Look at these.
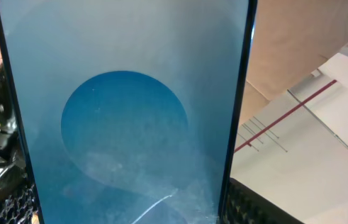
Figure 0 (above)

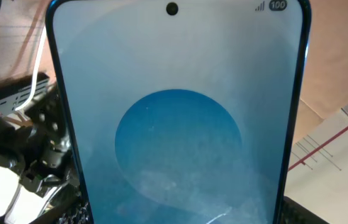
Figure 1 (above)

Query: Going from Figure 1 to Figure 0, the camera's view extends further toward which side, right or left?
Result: right
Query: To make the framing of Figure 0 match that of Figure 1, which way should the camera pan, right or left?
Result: left
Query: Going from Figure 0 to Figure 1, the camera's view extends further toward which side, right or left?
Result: left
